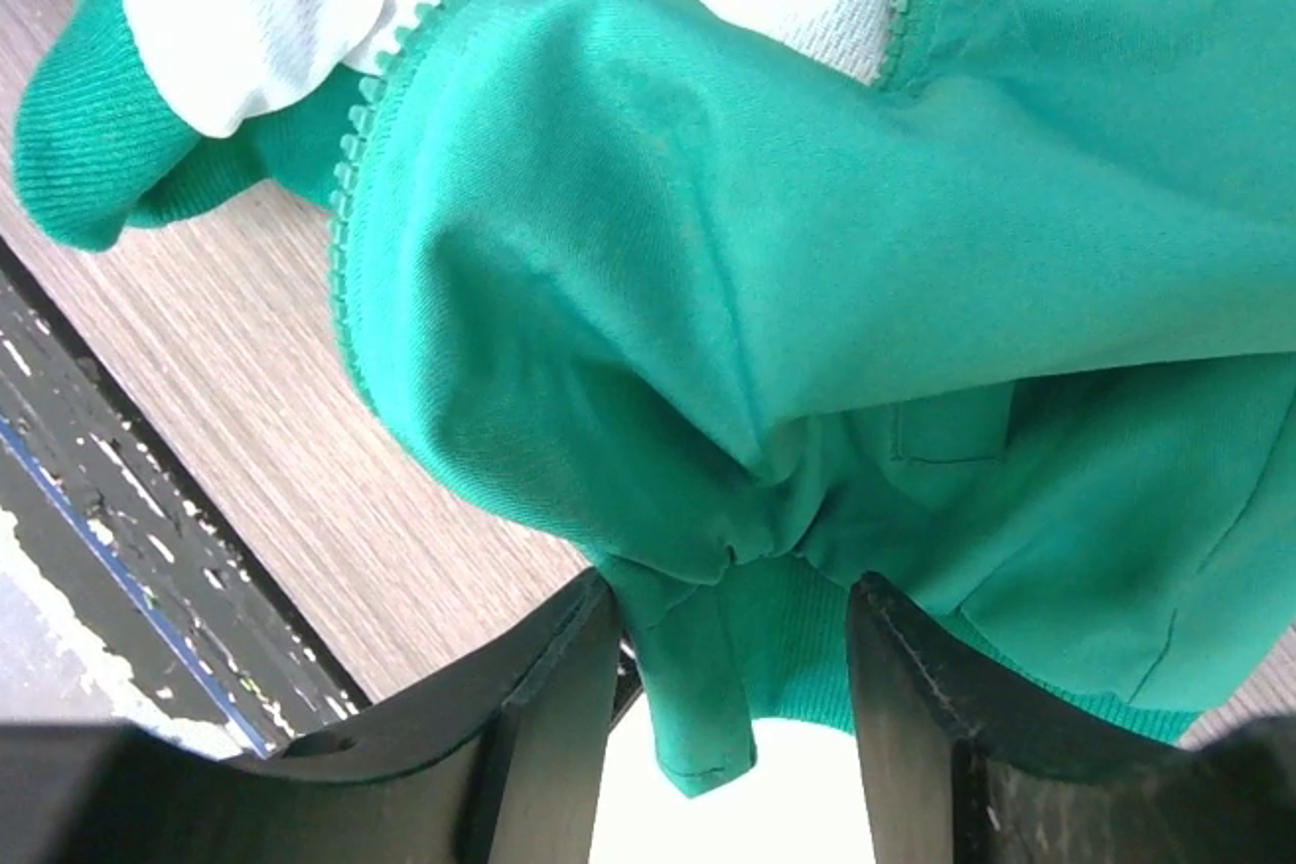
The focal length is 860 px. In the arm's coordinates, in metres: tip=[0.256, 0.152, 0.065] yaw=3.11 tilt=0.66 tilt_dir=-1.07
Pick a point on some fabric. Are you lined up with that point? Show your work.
Fabric: at (1024, 326)
Going straight down, the gripper lands at: (729, 585)
Offset right in the picture ≈ 0.045 m
Offset up in the picture ≈ 0.049 m
Picture right, in the arm's axes = (cos(yaw), sin(yaw)) = (cos(3.11), sin(3.11)) = (-1.000, 0.032)
Picture up, in the arm's axes = (-sin(yaw), cos(yaw)) = (-0.032, -1.000)
Move = offset right × picture right + offset up × picture up = 0.045 × (-1.000, 0.032) + 0.049 × (-0.032, -1.000) = (-0.047, -0.048) m
Target = tip + move = (0.256, 0.152) + (-0.047, -0.048) = (0.209, 0.104) m
Length of the move = √((-0.047)² + (-0.048)²) = 0.067 m
Lined up (within 0.02 m)? 0.067 ≥ 0.02, so no
